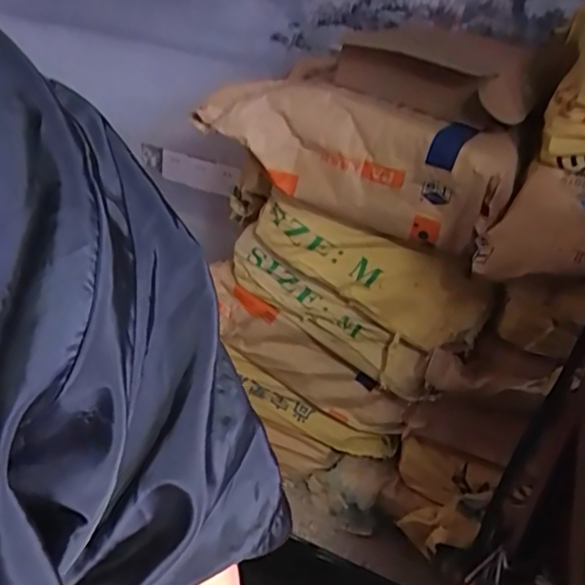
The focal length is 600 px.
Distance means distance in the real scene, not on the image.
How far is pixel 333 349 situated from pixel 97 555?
0.968 meters

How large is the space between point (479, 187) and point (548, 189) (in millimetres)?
137

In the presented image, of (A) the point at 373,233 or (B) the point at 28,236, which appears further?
(A) the point at 373,233

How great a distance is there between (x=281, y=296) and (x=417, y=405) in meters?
0.340

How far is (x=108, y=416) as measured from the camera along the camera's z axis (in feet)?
0.647

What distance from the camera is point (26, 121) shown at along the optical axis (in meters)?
0.185

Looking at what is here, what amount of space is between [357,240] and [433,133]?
0.796 ft

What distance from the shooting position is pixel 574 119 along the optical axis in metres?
0.965

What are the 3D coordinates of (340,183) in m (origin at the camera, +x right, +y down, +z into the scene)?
(0.079, -0.179, 0.987)

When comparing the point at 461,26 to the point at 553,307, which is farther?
the point at 461,26

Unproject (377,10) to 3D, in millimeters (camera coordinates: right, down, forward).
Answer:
(207, -686, 1461)

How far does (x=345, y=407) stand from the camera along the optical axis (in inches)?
50.04

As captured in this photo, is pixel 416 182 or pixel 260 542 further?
pixel 416 182

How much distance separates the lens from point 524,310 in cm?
97.5

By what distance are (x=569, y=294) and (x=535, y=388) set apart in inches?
7.58

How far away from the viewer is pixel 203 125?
1.072 metres

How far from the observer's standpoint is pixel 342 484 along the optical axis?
4.302 ft

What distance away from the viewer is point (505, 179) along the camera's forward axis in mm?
904

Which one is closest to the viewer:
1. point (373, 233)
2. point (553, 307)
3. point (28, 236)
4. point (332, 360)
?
point (28, 236)

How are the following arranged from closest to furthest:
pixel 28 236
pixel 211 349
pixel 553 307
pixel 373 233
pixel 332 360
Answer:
pixel 28 236, pixel 211 349, pixel 553 307, pixel 373 233, pixel 332 360

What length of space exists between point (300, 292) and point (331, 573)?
1.911ft

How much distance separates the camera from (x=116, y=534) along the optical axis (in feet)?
0.806

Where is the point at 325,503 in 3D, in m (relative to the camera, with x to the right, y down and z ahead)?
(0.072, 0.465, 1.326)
